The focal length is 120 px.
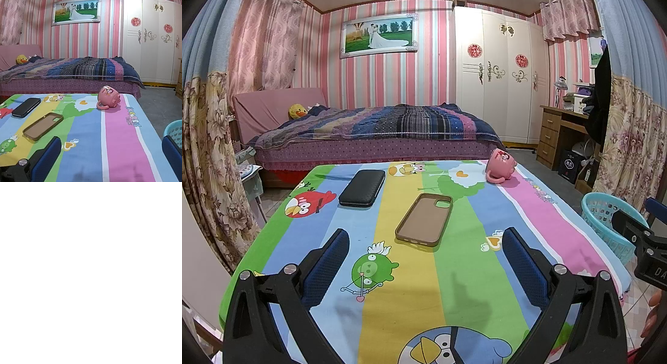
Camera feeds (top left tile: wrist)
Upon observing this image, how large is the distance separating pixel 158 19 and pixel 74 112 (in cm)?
274.8

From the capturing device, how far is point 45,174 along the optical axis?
0.07 metres

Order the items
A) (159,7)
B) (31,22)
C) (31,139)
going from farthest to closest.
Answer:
(31,22)
(159,7)
(31,139)

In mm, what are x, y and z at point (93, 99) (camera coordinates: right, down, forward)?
(12, 38, 574)

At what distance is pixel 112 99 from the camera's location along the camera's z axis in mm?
471

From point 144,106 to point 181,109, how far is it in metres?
0.58

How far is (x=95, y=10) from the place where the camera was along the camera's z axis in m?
2.73

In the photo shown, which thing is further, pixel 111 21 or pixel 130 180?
pixel 111 21

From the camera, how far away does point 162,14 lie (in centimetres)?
201.3

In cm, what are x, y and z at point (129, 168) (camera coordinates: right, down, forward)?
(7.5, 16.4, 21.3)

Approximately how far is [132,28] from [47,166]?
2701 millimetres

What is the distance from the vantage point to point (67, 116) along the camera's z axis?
44.0cm

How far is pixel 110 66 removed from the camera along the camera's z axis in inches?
51.93

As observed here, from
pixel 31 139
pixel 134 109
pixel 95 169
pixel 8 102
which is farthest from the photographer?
pixel 8 102

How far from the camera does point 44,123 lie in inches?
15.32

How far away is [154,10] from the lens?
6.615ft

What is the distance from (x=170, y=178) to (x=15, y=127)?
48.0 centimetres

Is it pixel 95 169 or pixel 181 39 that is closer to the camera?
pixel 95 169

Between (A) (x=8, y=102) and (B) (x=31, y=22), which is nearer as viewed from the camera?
(A) (x=8, y=102)

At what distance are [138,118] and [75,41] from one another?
3.08 meters

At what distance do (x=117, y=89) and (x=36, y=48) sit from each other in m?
2.79

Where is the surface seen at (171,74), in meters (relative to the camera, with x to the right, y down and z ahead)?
(1.828, -0.404, 2.369)

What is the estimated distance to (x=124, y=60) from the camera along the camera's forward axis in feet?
8.04
